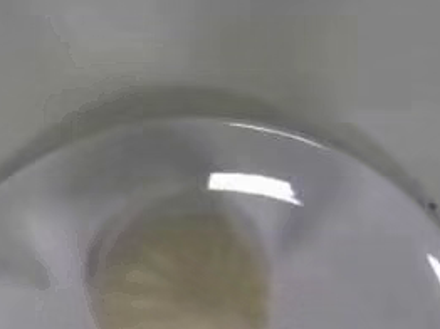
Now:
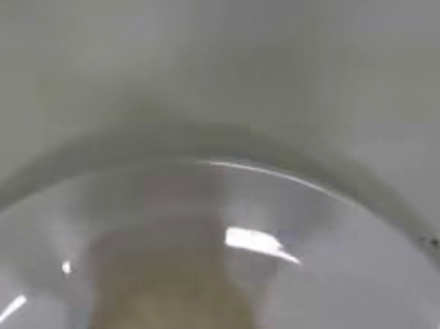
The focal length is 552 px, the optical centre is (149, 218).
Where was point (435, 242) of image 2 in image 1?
[433, 206]
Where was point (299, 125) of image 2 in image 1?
[301, 93]
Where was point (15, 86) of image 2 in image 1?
[29, 55]
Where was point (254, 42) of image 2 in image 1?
[257, 14]
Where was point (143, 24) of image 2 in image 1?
out of view
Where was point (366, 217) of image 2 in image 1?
[368, 178]
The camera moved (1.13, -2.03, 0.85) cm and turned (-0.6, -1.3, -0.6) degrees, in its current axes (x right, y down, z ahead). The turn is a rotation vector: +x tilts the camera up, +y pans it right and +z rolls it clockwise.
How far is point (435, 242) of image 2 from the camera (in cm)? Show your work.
Same point in image 1: (433, 206)
Lens distortion: small
Corrected for the turn = (433, 206) rotated by (0.6, 1.3, 0.6) degrees = (449, 203)
Parallax in y = 203 - 242 = -39 px
Pixels from centre = 203 - 218 = -15 px
Depth = (focal length × move down - pixels from centre × move ahead) / parallax = (552 × (-2.03) - (-15) × 0.85) / (-39) = (-1120.56 - (-12.75)) / (-39) = -1107.81 / (-39) = 28.4 cm
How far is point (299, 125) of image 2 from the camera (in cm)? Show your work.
Same point in image 1: (301, 93)
Lens distortion: small
Corrected for the turn = (301, 93) rotated by (0.6, 1.3, 0.6) degrees = (316, 88)
Parallax in y = 88 - 125 = -37 px
Pixels from centre = 88 - 218 = -130 px
Depth = (focal length × move down - pixels from centre × move ahead) / parallax = (552 × (-2.03) - (-130) × 0.85) / (-37) = (-1120.56 - (-110.5)) / (-37) = -1010.06 / (-37) = 27.3 cm
